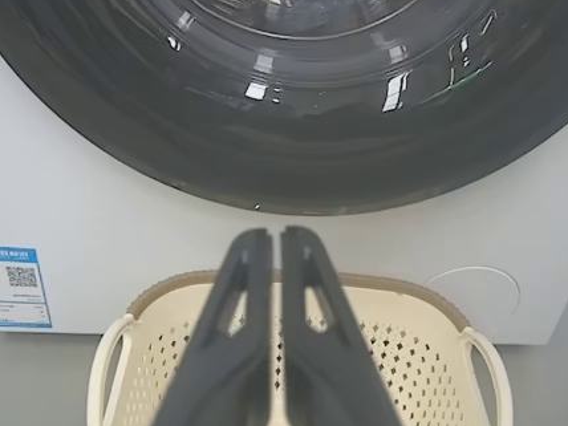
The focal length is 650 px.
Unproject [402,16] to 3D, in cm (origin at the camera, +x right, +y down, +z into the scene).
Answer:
(9.0, -14.9, 47.6)

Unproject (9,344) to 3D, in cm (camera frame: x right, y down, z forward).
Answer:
(-27.0, 12.9, 66.0)

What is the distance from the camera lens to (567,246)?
1.931ft

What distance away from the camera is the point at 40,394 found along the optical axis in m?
0.620

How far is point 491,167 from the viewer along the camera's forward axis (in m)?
0.469

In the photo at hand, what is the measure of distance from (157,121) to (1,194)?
171mm

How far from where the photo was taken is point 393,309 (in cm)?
57.6

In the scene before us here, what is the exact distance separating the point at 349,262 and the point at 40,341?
12.62 inches

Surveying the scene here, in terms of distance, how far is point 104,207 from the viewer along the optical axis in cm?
55.0

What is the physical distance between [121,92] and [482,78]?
9.94 inches

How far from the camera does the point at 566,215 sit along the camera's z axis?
22.28 inches

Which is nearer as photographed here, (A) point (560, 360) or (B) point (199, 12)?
(B) point (199, 12)

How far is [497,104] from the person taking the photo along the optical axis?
44.1 cm

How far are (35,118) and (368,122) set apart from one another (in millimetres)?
253

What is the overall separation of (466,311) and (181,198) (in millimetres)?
297

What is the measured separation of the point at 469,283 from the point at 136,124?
1.124ft

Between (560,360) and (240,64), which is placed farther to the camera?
(560,360)

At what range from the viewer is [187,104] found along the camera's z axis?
0.459m

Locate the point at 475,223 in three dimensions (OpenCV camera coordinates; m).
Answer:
(0.167, 0.009, 0.567)

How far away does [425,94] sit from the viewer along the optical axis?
45.5 cm
